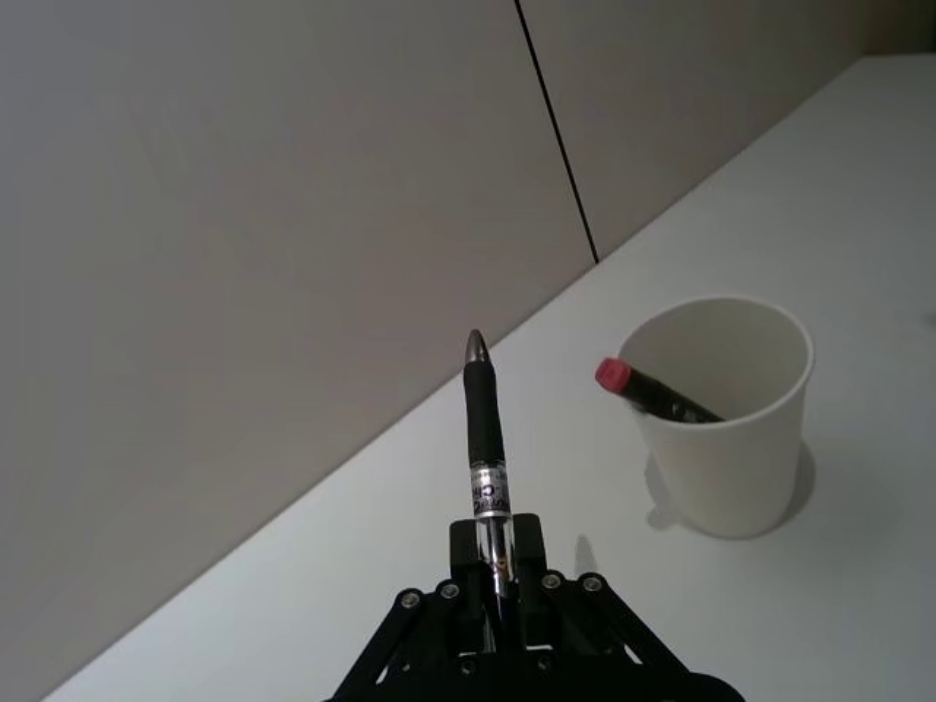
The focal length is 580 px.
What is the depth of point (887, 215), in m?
0.421
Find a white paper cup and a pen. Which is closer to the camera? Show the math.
White paper cup: pixel (736, 354), depth ≈ 29.5 cm
Pen: pixel (654, 398), depth ≈ 26.3 cm
Comparison: 26.3 < 29.5
Closer to the camera: pen
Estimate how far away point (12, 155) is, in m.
0.302
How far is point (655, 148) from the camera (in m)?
0.569
